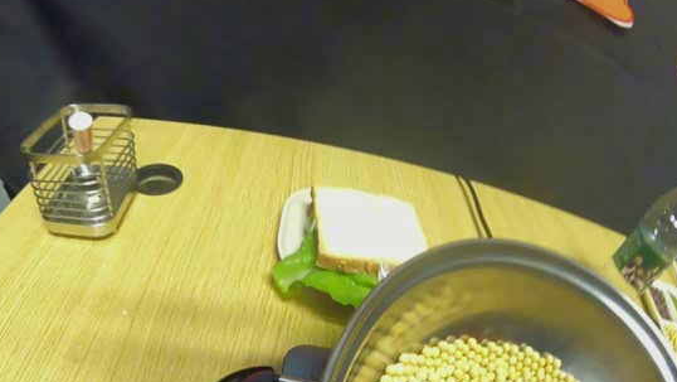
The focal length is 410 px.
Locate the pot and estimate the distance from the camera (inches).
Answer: <524, 328>, 9 inches
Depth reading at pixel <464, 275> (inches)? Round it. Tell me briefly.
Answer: About 8 inches.
